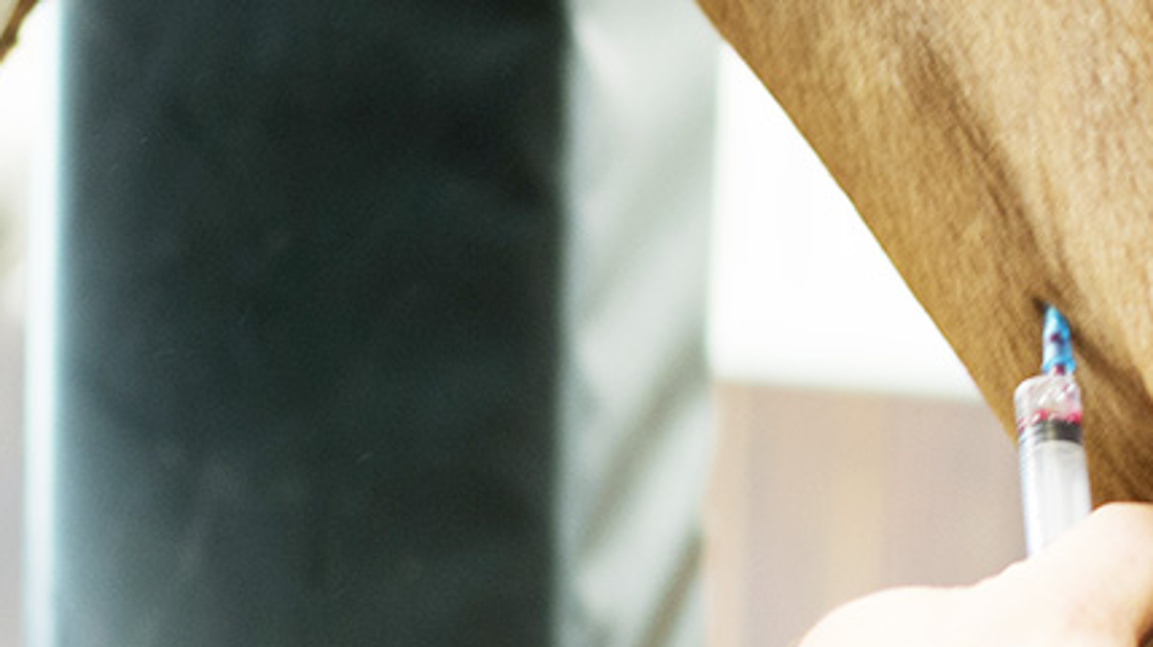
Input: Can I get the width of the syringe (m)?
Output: 0.017 meters
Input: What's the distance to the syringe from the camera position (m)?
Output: 0.927 meters
